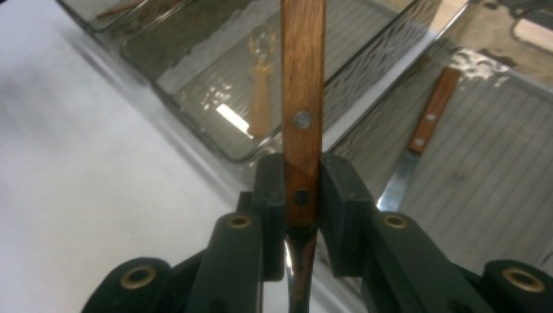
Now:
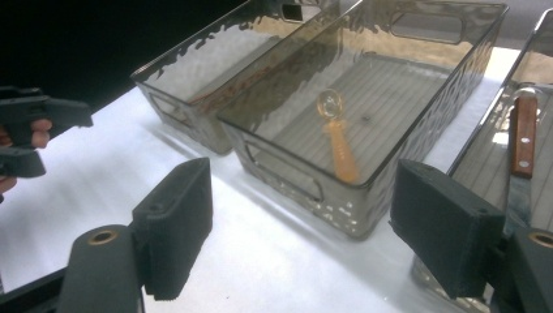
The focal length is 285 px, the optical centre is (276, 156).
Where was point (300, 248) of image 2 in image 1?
[203, 194]
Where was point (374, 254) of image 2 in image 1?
hidden
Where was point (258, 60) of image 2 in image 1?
out of view
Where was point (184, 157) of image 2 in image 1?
[105, 81]
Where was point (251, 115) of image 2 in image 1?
[168, 50]
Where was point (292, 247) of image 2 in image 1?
[197, 192]
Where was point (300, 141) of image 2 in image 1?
[226, 80]
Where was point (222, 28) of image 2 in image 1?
out of view
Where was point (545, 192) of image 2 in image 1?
[426, 169]
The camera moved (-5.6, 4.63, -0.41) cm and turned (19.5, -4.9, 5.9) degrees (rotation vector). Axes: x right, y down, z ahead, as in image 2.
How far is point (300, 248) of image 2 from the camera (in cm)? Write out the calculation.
Same point in image 1: (203, 194)
Lens distortion: small
Without the rotation = (203, 194) rotated by (-19.5, 4.9, -5.9) degrees = (232, 307)
Disparity in x = 232 − 300 = -68 px
Pixels from centre = 232 − 276 = -44 px
Depth = (focal length × move right − pixels from centre × move ahead) / disparity = (285 × (-5.6) − (-44) × (-0.41)) / (-68) = (-1596 − 18.04) / (-68) = -1614.04 / (-68) = 23.7 cm
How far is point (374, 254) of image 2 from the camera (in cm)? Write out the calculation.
Same point in image 1: hidden, so can't triangulate
Estimated depth ≈ 21.8 cm
